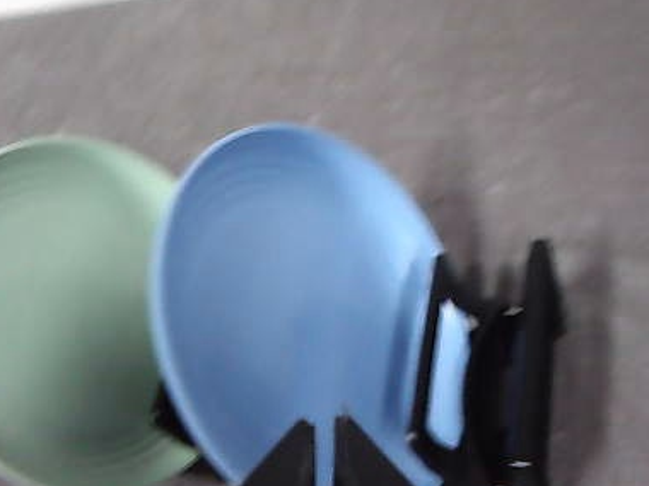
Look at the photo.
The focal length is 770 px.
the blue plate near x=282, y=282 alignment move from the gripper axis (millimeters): 20 left, 76 down
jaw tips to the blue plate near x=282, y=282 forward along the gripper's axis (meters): 0.248
